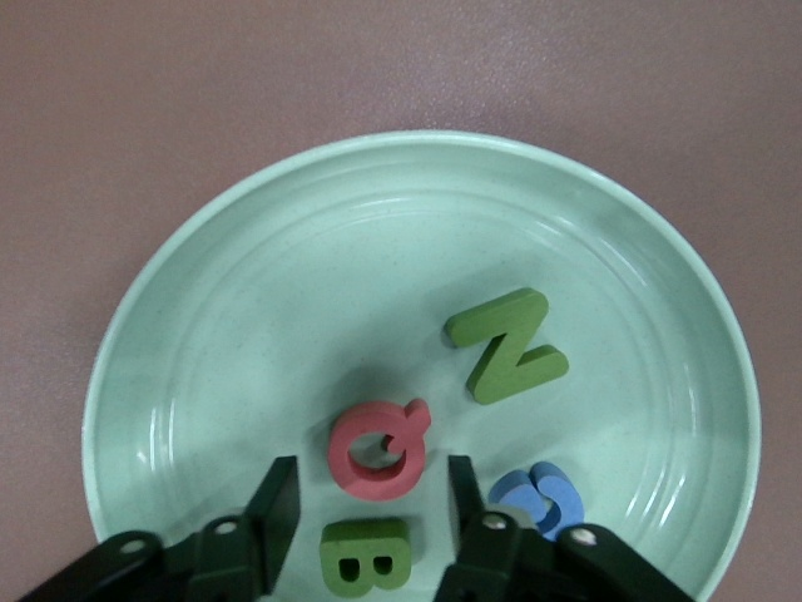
the mint green plate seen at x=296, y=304 sideways distance from gripper ... Left 0.9 in.
the mint green plate up/down from approach axis (gripper frame) ... Up 2.4 in.
